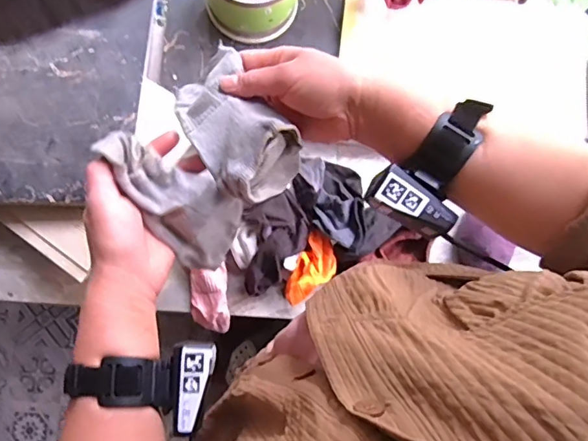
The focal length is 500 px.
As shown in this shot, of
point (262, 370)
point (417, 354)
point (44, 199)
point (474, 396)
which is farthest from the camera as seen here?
point (44, 199)

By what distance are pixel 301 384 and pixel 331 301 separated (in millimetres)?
72

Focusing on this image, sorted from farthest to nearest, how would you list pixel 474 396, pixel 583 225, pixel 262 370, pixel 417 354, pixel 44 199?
pixel 44 199 → pixel 262 370 → pixel 583 225 → pixel 417 354 → pixel 474 396

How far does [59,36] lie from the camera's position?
69.5 cm

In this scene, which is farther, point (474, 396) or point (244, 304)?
point (244, 304)

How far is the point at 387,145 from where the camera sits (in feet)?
1.366

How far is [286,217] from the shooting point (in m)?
0.643

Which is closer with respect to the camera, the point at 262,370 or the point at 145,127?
the point at 262,370

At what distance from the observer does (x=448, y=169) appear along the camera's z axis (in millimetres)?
396

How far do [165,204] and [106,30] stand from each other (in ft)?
1.326

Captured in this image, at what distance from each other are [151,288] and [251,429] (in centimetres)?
13.2

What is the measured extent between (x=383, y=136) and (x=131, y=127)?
0.358 meters

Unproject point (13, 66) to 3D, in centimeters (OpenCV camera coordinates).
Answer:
(-37.4, -20.2, 67.4)

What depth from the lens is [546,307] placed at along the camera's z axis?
0.256 m

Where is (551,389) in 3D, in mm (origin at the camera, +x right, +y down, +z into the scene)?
(104, 69, 205)

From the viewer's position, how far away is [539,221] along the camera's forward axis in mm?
375

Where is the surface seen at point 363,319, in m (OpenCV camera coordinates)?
(0.043, 0.063, 0.315)

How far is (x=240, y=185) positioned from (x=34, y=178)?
1.110 ft

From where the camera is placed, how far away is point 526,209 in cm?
37.8

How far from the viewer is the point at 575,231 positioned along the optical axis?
35.0 centimetres

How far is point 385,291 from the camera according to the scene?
33.3 cm

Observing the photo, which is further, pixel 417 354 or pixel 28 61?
pixel 28 61

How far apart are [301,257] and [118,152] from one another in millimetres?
302
